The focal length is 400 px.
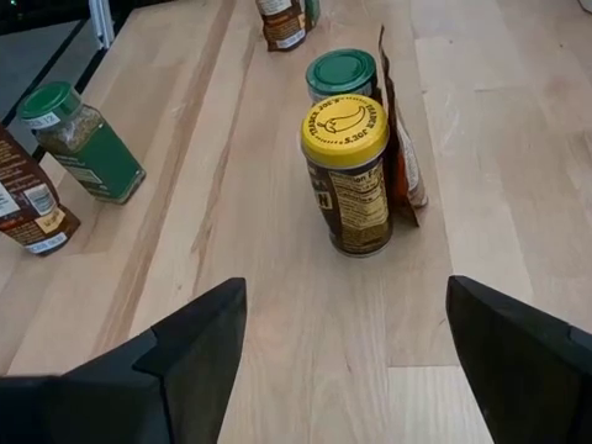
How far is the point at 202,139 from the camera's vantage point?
1.339 ft

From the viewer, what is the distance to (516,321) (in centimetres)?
7.5

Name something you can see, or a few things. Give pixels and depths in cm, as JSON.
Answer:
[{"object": "yellow-lidded jar", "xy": [347, 174], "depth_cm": 21.8}, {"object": "green-lidded jar", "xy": [78, 138], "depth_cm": 32.3}]

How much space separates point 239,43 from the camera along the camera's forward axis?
50.3cm

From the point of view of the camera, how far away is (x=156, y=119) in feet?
1.473

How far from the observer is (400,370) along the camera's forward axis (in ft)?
0.778

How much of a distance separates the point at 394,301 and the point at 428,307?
2.2cm

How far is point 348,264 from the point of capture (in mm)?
287

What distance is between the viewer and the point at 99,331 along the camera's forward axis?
303 mm

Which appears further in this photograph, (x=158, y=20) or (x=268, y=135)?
(x=158, y=20)

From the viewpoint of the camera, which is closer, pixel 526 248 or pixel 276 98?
pixel 526 248

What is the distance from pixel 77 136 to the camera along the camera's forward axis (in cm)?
32.2

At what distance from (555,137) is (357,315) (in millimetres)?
216

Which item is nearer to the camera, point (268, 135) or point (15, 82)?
point (268, 135)

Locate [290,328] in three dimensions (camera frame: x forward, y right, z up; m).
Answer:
(0.269, -0.004, -0.072)

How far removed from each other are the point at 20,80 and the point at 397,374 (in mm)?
2952

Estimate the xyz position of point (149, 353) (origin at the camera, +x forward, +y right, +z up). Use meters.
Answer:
(0.065, -0.024, -0.021)

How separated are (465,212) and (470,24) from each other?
0.825ft
